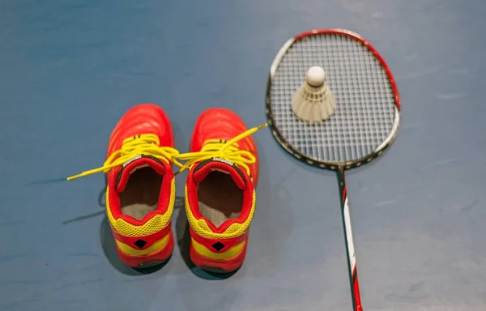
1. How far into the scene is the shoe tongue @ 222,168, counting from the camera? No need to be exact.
36 inches.
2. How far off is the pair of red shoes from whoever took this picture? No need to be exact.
39 inches.
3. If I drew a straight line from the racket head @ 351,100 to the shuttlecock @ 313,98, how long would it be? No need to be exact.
4 inches.
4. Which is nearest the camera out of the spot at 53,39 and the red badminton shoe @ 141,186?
The red badminton shoe @ 141,186.
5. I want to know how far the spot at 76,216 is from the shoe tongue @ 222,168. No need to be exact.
10 inches.
